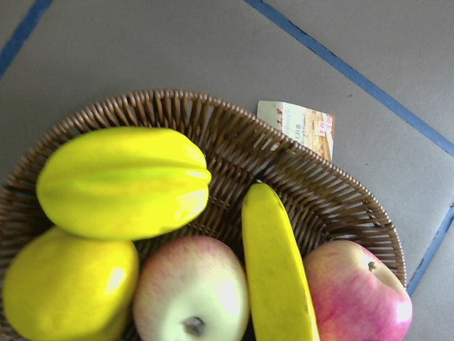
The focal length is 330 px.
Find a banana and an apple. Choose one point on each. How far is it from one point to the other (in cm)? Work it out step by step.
Banana: pixel (282, 312), depth ≈ 19.9 cm
Apple: pixel (191, 298), depth ≈ 19.3 cm
Gap across the image ≈ 5.5 cm
Depth gap = 19.9 - 19.3 = 0.6 cm
Total distance = √(gap across the image² + depth gap²) = √(5.5² + 0.6²) = 5.5 cm
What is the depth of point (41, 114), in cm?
24.1
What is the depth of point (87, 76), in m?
0.246
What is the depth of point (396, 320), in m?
0.213
